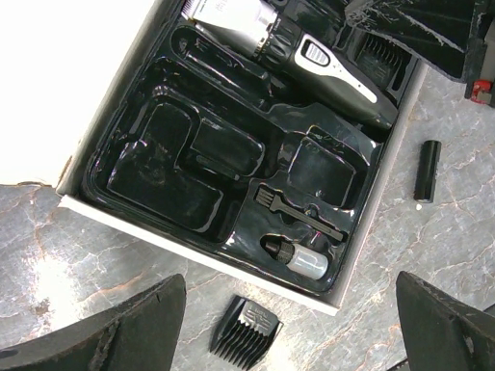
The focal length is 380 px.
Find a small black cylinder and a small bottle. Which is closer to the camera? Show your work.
Small black cylinder: pixel (426, 171), depth ≈ 40.0 cm
Small bottle: pixel (303, 257), depth ≈ 28.7 cm
Depths: 28.7 < 40.0
Closer to the camera: small bottle
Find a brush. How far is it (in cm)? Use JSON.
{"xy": [299, 212], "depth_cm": 28.9}
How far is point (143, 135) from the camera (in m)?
0.28
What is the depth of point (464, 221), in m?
0.44
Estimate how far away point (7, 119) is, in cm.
20.6
